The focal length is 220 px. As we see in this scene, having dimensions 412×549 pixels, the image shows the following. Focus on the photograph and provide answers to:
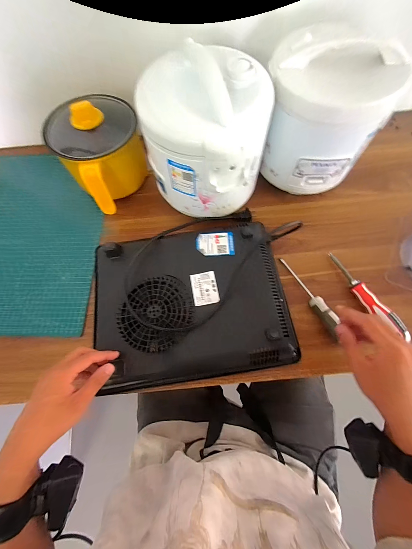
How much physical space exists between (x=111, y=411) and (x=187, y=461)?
0.903 metres

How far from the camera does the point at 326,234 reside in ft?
1.571

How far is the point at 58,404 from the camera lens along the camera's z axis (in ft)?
0.897

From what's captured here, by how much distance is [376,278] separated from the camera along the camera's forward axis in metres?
0.430

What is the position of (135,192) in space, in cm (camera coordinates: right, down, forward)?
(-16.3, -18.9, 51.8)

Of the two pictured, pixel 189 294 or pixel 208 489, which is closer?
pixel 208 489

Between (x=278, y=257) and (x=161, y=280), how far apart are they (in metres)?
0.234

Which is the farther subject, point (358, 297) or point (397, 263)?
point (397, 263)

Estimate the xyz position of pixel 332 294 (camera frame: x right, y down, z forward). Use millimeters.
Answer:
(237, 38, 421)

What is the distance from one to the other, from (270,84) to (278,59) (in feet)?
0.227

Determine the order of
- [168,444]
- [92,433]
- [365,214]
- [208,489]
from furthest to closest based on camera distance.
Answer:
[92,433], [365,214], [168,444], [208,489]

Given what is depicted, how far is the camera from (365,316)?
0.299 meters

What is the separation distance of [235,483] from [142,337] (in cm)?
22.9

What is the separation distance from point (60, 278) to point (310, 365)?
19.48 inches

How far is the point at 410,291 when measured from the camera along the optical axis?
0.419 metres

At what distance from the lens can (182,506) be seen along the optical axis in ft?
0.770

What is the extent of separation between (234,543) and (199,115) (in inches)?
18.77

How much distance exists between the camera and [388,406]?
0.876ft

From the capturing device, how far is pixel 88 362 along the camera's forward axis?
312 mm

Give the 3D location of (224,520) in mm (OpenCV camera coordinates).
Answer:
(20, 261, 239)

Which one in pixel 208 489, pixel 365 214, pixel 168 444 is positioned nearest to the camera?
pixel 208 489

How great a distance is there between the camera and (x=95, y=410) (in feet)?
3.238
